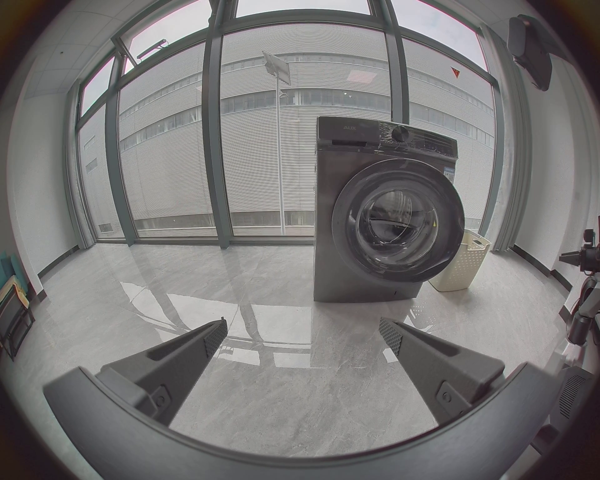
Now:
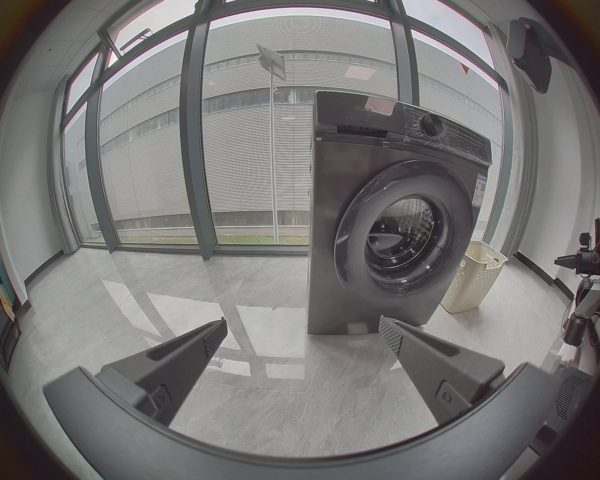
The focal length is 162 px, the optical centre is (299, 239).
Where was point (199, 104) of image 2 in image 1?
[218, 111]
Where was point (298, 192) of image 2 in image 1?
[305, 189]
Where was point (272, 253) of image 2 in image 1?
[282, 243]
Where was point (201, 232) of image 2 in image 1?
[220, 224]
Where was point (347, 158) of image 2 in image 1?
[339, 161]
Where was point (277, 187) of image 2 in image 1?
[287, 185]
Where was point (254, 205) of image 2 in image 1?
[267, 201]
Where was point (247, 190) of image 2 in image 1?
[261, 188]
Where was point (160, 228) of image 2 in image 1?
[180, 222]
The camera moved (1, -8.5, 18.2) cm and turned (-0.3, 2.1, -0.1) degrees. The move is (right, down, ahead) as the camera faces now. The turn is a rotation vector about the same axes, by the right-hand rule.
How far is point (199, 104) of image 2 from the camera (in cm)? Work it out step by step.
Match in image 1: (218, 111)
Lens distortion: too large to triangulate
Depth ≈ 81.6 cm
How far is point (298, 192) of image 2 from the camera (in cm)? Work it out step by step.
Match in image 1: (305, 189)
Lens distortion: small
Without the rotation = (305, 189) rotated by (0.3, -2.1, 0.1) degrees = (299, 188)
Parallax in y = 188 − 192 = -4 px, too small to triangulate
Depth ≈ 113.1 cm
